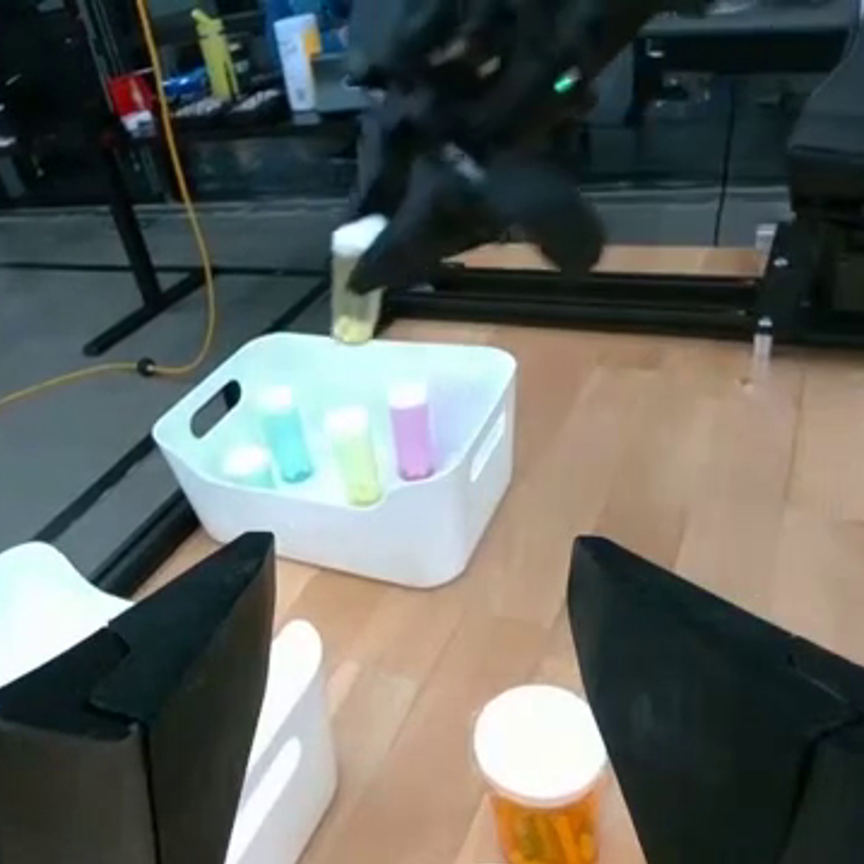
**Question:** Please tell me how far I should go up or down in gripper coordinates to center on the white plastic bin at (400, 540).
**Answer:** 138 millimetres down

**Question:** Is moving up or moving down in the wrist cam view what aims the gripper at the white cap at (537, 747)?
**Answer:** down

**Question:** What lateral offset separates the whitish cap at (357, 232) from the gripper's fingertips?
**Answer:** 11 millimetres left

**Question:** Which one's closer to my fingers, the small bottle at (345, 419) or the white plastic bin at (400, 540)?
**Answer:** the white plastic bin

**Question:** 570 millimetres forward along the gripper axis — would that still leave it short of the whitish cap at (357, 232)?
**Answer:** no

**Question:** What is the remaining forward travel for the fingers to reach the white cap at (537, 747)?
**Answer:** 125 millimetres

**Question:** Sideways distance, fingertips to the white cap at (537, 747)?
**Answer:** 53 millimetres right

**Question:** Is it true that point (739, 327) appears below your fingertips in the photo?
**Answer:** no

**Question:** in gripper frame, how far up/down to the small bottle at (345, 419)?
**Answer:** 96 millimetres down

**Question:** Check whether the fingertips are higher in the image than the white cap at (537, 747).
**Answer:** yes

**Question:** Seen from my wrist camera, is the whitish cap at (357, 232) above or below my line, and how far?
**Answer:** 20 millimetres up

